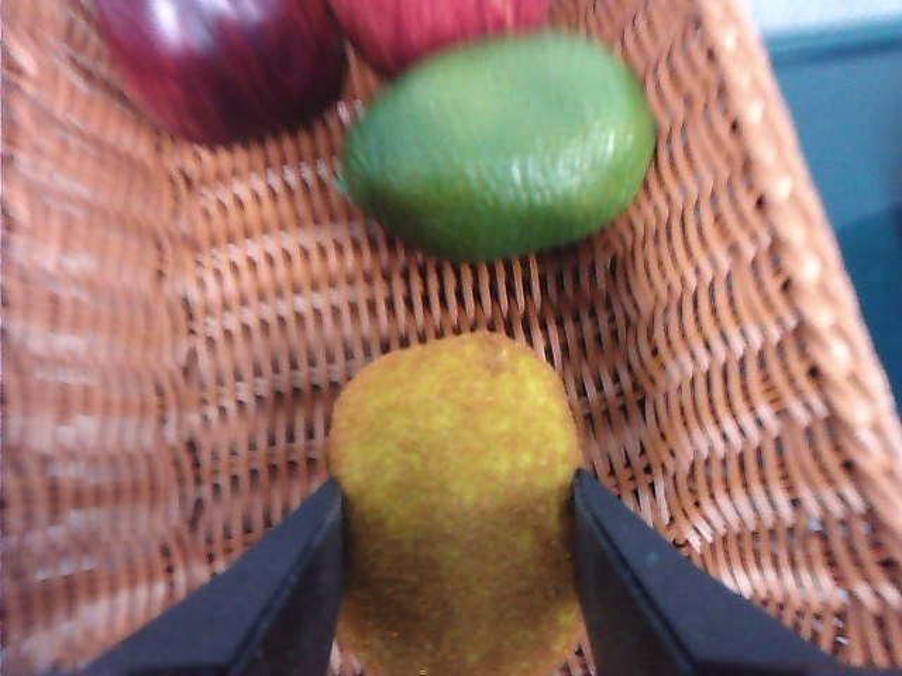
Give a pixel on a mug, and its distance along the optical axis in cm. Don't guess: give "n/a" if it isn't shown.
n/a
Work out how far the dark purple fruit is from the camera's viewpoint. I need it in cm. Don't guess: give "n/a" if it isn't shown.
16.2 centimetres
Is an orange-brown fruit in the frame? (yes/no)
yes
